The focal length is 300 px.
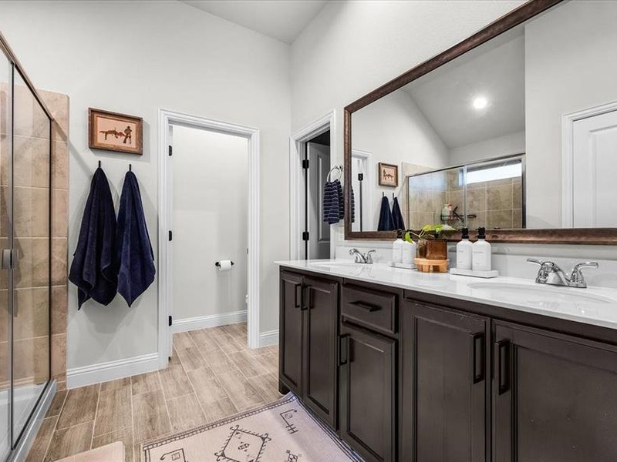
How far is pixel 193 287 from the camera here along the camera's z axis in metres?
3.51

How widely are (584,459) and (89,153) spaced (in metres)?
3.02

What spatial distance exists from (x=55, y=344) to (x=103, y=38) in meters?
2.29

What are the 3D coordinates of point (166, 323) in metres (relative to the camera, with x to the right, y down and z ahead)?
(-1.17, 0.76, 2.57)

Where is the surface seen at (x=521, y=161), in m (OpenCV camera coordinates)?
(0.94, -0.31, 1.31)

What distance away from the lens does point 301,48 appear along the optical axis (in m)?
3.02

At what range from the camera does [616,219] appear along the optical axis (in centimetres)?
103

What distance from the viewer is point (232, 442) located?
1627 mm

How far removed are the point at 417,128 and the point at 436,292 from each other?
1.17 meters

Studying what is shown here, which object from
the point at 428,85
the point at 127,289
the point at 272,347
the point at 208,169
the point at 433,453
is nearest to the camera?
the point at 433,453

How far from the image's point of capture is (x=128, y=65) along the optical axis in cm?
247

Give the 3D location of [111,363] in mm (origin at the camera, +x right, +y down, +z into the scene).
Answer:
(-1497, 1013, 2375)

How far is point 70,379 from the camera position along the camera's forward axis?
7.37ft

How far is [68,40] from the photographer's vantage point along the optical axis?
227cm

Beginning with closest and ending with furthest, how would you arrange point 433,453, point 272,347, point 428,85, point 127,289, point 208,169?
point 433,453
point 428,85
point 127,289
point 272,347
point 208,169

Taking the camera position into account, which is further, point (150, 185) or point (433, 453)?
point (150, 185)

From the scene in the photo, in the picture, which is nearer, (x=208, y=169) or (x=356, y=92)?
(x=356, y=92)

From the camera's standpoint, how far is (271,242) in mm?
3062

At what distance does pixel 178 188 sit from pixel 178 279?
101cm

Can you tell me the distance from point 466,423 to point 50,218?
266cm

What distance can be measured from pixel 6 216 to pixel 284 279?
1424 mm

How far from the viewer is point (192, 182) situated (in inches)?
139

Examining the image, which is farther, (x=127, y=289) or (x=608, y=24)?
(x=127, y=289)
